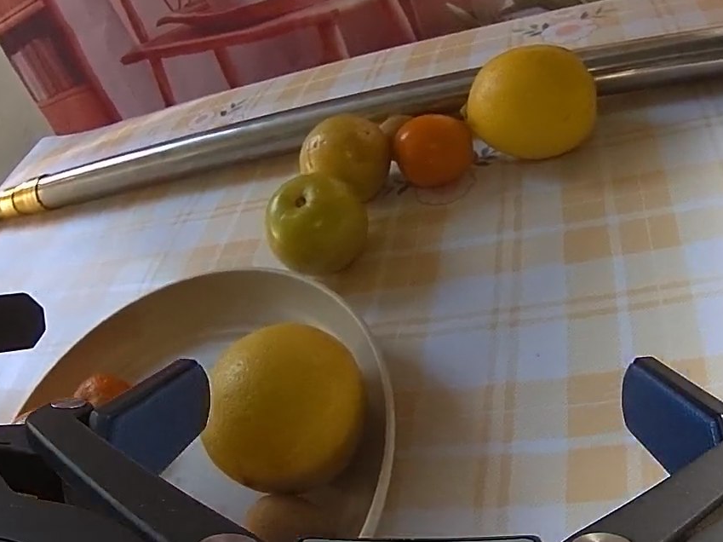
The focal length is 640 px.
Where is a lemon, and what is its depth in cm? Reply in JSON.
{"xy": [286, 393], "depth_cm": 18.6}
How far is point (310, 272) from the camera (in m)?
0.28
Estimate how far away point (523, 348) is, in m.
0.23
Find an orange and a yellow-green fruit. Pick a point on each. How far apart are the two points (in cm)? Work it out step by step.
Orange: pixel (433, 147), depth ≈ 30.9 cm
Yellow-green fruit: pixel (343, 147), depth ≈ 31.0 cm
Gap across the image ≈ 4.4 cm
Depth gap = 31.0 − 30.9 = 0.1 cm
Straight-line distance = √(gap across the image² + depth gap²) = √(4.4² + 0.1²) = 4.4 cm
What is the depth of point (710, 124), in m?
0.29
